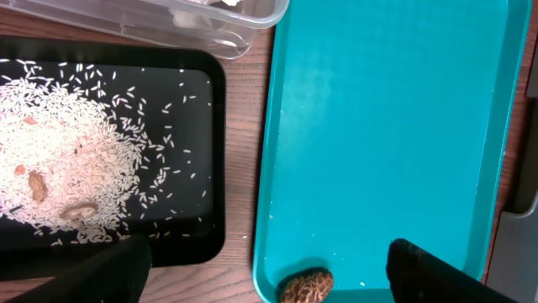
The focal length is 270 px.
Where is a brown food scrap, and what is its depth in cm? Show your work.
Location: (307, 289)
Edges: (286, 286), (332, 286)
Size in pixels = 332 - 286 = 46 px
True size ≈ 5.0 cm
Depth = focal length × true size / size in pixels = 270 × 5.0 / 46 = 29.3 cm
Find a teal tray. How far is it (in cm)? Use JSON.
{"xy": [387, 126], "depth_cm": 31.2}
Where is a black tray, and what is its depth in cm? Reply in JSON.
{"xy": [197, 236], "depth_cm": 27.5}
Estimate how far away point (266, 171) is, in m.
0.281
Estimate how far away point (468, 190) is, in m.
0.347
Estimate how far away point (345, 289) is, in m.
0.322
